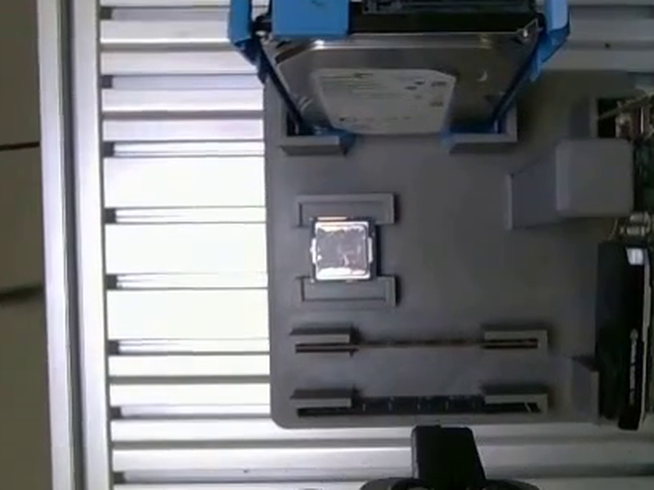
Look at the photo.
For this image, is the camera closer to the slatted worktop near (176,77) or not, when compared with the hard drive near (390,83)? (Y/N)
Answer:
N.
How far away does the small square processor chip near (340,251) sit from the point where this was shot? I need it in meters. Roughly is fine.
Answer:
The camera is 0.36 meters from the small square processor chip near (340,251).
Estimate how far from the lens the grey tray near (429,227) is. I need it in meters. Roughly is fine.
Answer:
About 0.36 meters from the camera.
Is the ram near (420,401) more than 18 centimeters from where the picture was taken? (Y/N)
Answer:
Y.
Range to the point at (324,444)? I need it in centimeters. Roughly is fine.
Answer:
Around 38 centimeters.
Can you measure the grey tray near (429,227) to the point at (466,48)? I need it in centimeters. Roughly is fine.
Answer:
The distance is about 15 centimeters.
